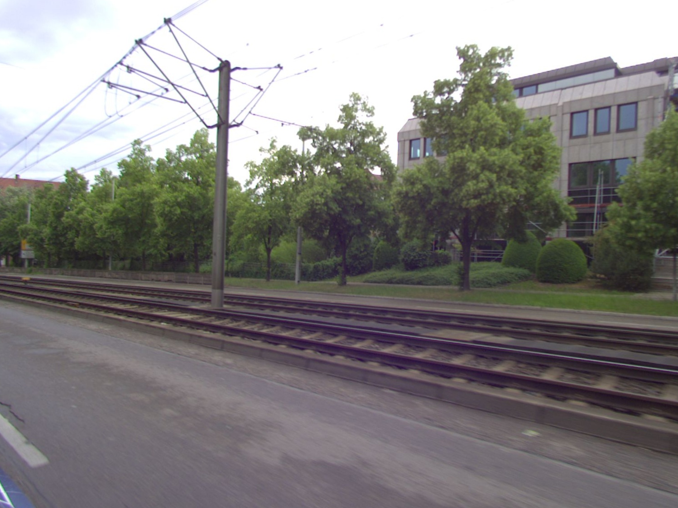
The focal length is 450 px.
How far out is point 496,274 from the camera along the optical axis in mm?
26477

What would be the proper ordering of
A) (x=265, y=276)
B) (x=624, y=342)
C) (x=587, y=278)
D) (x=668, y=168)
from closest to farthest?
(x=624, y=342) → (x=668, y=168) → (x=587, y=278) → (x=265, y=276)

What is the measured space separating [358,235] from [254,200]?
903cm

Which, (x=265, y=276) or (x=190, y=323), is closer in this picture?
(x=190, y=323)

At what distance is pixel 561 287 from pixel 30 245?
7633 centimetres

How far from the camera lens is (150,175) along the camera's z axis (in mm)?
45506

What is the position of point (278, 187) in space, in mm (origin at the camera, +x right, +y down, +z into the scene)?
(-4171, -4555, 31667)

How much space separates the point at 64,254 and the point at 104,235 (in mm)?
33812

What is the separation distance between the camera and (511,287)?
2525cm

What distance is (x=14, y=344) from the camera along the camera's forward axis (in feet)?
26.9

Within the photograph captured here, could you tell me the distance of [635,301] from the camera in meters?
17.2

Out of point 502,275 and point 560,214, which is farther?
point 502,275

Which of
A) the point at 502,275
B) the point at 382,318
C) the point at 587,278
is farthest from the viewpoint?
the point at 502,275

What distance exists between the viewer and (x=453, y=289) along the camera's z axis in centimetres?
2586

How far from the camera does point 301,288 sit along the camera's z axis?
2834 centimetres

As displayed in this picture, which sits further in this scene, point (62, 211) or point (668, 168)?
point (62, 211)

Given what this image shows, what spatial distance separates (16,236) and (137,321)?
77.1m

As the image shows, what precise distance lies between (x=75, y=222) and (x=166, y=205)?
22690 mm

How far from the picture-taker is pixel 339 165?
26031 mm

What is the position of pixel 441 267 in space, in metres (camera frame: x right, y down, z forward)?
(7.16, 0.93, 31.37)

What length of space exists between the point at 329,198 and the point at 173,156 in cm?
2082

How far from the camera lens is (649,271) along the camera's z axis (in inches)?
824

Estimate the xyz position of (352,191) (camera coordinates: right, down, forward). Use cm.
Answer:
(78, -340, 2501)
